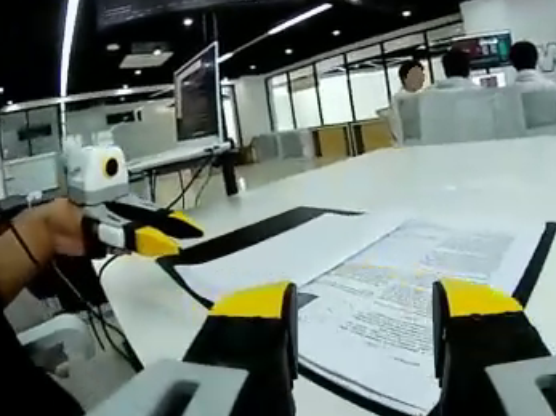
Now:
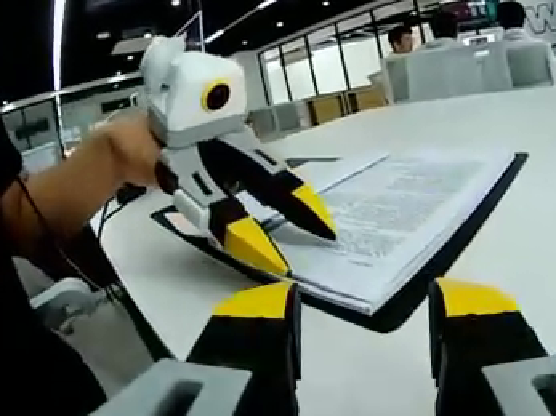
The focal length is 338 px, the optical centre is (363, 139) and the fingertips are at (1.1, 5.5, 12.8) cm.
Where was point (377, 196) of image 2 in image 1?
[412, 273]
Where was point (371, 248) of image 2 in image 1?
[415, 342]
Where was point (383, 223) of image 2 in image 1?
[422, 308]
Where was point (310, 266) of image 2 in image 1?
[341, 354]
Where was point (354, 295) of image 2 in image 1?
[403, 399]
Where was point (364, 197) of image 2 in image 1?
[398, 274]
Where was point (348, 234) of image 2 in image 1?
[386, 321]
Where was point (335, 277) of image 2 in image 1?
[375, 373]
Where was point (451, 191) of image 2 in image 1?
[486, 270]
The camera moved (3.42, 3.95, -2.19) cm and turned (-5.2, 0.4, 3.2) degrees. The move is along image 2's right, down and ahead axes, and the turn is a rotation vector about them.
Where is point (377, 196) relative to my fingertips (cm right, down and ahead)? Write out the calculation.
In image 1: (412, 273)
Lens distortion: too large to triangulate
Estimated depth ≈ 34.9 cm
Right of the camera = (x − centre x) × depth / focal length = (377 − 363) × 34.9 / 338 = 1.4 cm
Down from the camera = (y − centre y) × depth / focal length = (196 − 139) × 34.9 / 338 = 5.9 cm
From the fingertips = (right, down, depth) − fingertips = (1.4, 5.9, 34.9) − (1.1, 5.5, 12.8) = (0.3, 0.4, 22.1) cm
Between the fingers? no
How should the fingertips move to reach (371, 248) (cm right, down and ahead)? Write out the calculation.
In image 1: (415, 342)
Lens distortion: too large to triangulate
Estimated depth ≈ 24.1 cm
Right of the camera ≈ 0.6 cm
Down from the camera ≈ 8.1 cm
From the fingertips = (right, down, depth) − fingertips = (0.6, 8.1, 24.1) − (1.1, 5.5, 12.8) = (-0.5, 2.6, 11.3) cm
Between the fingers? no
